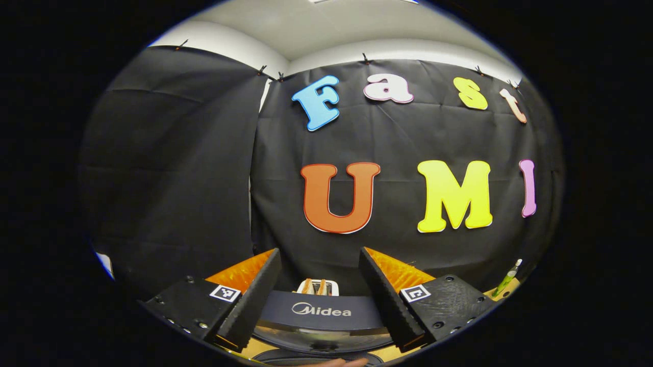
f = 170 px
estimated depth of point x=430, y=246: 18.6 in
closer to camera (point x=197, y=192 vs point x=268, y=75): Point x=197, y=192
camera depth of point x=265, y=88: 30.7 in
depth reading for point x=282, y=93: 31.6 in
